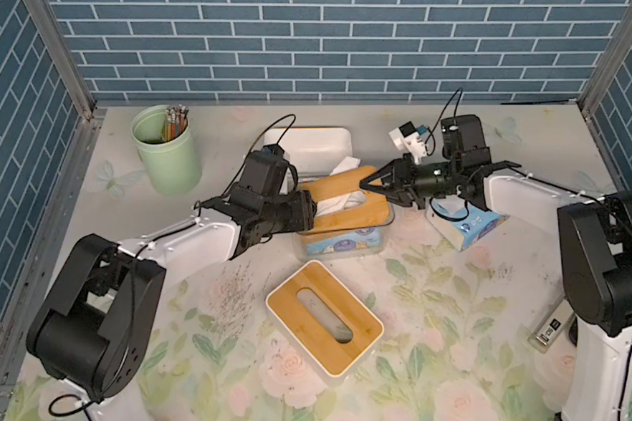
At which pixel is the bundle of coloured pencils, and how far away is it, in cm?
(175, 117), 95.8 cm
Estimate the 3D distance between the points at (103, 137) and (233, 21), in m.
0.394
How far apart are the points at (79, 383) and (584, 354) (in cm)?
53.9
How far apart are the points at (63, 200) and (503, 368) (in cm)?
90.4
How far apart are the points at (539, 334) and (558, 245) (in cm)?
35.5
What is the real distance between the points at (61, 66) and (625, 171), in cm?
125.4
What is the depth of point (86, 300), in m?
0.536
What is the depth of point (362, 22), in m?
1.100
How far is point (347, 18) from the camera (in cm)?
108.1
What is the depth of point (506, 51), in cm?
116.5
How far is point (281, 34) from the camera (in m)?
1.115
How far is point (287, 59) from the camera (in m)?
1.171
